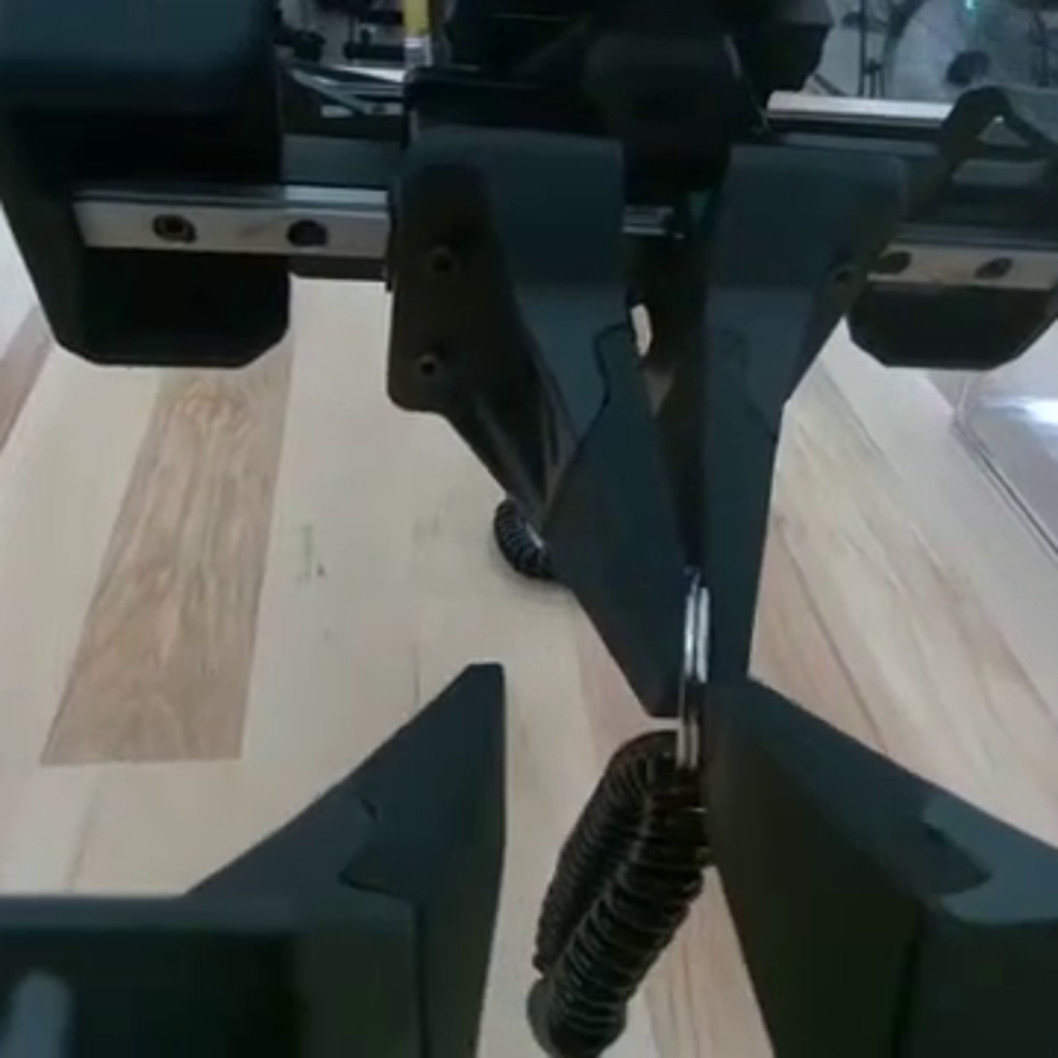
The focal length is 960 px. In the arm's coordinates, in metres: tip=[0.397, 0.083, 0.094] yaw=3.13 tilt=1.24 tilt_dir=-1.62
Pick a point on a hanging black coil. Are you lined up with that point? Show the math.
Hanging black coil: at (624, 862)
Spot straight below the gripper: (583, 802)
Error right in the image ≈ 0.004 m
Error up in the image ≈ -0.007 m
Image right, in the arm's axes = (cos(yaw), sin(yaw)) = (cos(3.13), sin(3.13)) = (-1.000, 0.012)
Image up, in the arm's axes = (-sin(yaw), cos(yaw)) = (-0.012, -1.000)
Move = error right · image right + error up · image up = 0.004 · (-1.000, 0.012) + (-0.007) · (-0.012, -1.000) = (-0.004, 0.007) m
Goal = tip + move = (0.397, 0.083) + (-0.004, 0.007) = (0.393, 0.090) m
Length of the move = √((-0.004)² + 0.007²) = 0.008 m
Lined up (within 0.02 m)? 0.008 < 0.02, so yes
